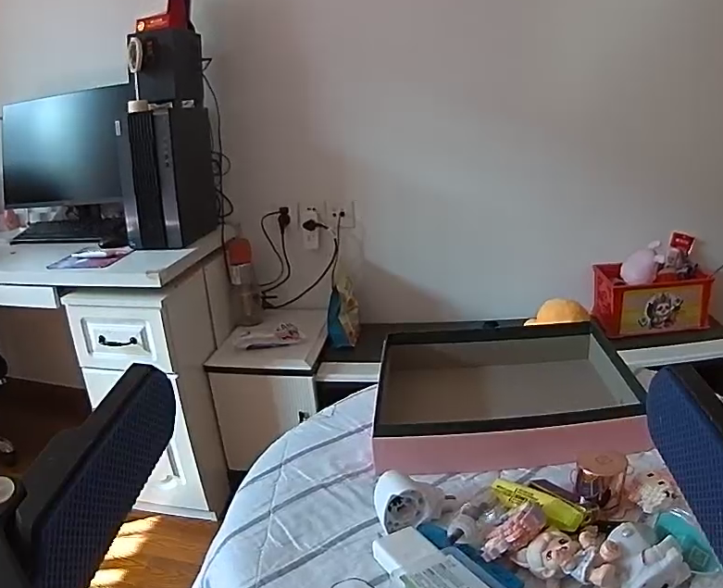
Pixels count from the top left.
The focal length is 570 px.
Any idea how far the surface at (645, 260) is from the surface at (515, 425)? -> About 1.16 m.
Estimate depth: the surface at (645, 260). -> About 1.46 m.
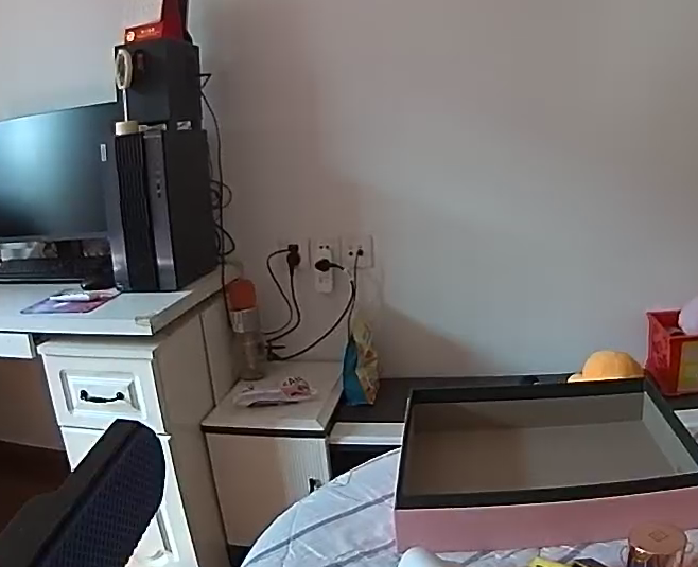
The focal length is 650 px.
Any idea how far the surface at (204, 41) is from the surface at (459, 456)? -> About 1.39 m.
Estimate depth: the surface at (204, 41). -> About 1.66 m.
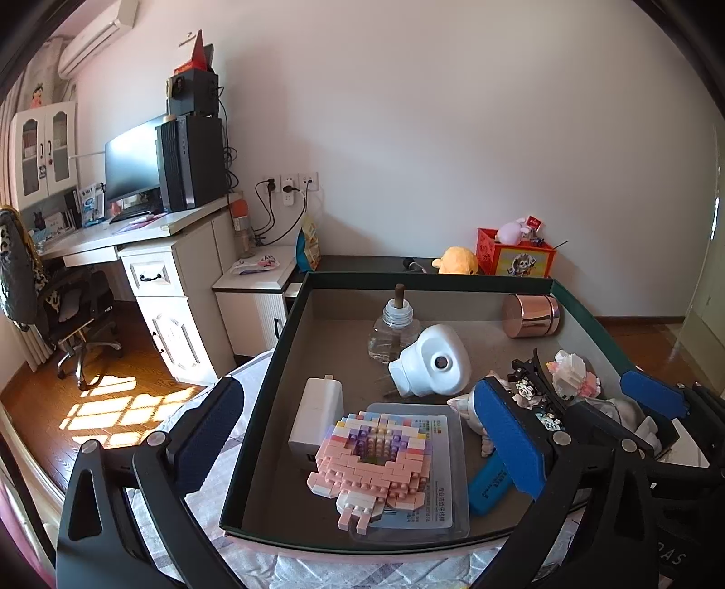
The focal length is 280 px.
Any idea how far the surface at (264, 163) is from the surface at (490, 397)? -> About 1.25 m.
Estimate depth: the surface at (397, 287). -> About 0.20 m.
